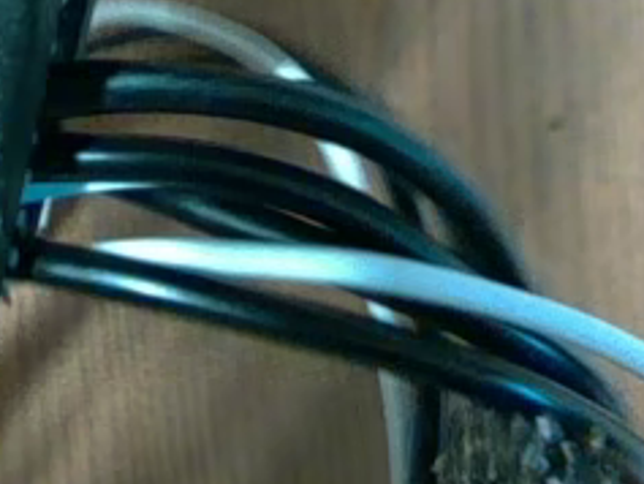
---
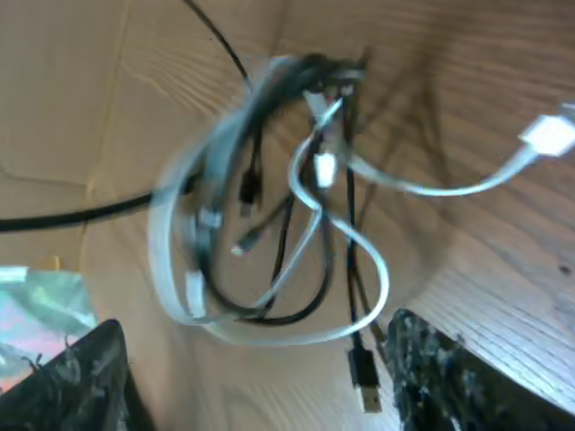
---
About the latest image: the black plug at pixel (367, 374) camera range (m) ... 0.238
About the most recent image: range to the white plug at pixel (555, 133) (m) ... 0.179
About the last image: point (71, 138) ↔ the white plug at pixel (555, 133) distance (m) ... 0.769
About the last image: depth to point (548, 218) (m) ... 0.179
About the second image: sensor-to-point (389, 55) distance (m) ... 0.246
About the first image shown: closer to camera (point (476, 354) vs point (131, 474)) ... point (476, 354)
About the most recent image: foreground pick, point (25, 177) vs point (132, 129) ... point (132, 129)
